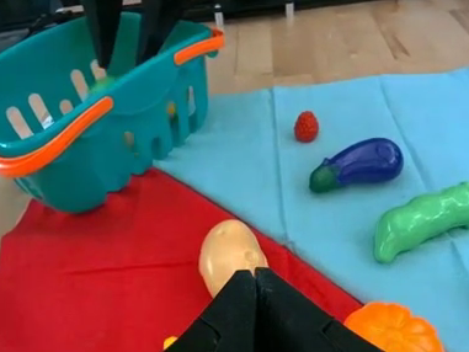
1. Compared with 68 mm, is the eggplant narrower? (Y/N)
Y
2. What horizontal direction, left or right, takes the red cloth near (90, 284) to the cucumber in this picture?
right
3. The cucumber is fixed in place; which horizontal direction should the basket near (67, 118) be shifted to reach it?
right
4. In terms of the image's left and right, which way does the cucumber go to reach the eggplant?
left
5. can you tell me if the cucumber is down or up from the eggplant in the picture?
down
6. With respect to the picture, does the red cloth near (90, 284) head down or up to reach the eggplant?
up
